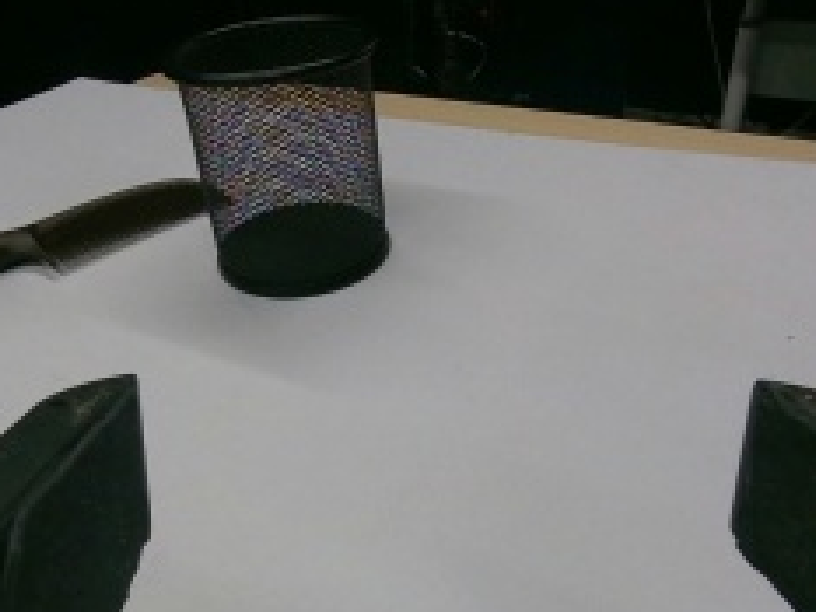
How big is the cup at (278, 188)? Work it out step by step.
Actual size ~ 12.7 cm
Edges: (267, 18), (286, 294)
Apparent size = sqrt((286 - 267)**2 + (294 - 18)**2) = 277 px
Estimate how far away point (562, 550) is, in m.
0.217
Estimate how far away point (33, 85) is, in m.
1.426
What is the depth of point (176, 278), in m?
0.364
